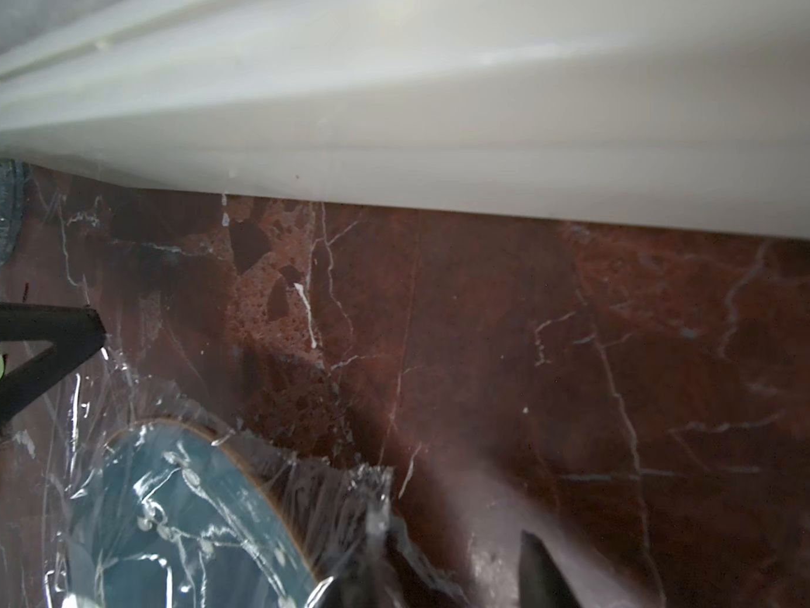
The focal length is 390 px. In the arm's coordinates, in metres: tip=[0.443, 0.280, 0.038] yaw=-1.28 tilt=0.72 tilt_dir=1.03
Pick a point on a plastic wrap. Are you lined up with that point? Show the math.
Plastic wrap: at (204, 533)
Spot straight below the gripper: (493, 510)
Offset right in the image ≈ -0.092 m
Offset up in the image ≈ -0.015 m
Image right, in the arm's axes = (cos(yaw), sin(yaw)) = (cos(-1.28), sin(-1.28)) = (0.287, -0.958)
Image up, in the arm's axes = (-sin(yaw), cos(yaw)) = (0.958, 0.287)
Move = offset right × image right + offset up × image up = -0.092 × (0.287, -0.958) + (-0.015) × (0.958, 0.287) = (-0.041, 0.084) m
Target = tip + move = (0.443, 0.280) + (-0.041, 0.084) = (0.402, 0.364) m
Distance to move = √((-0.041)² + 0.084²) = 0.093 m
Lined up (within 0.02 m)? 0.093 ≥ 0.02, so no
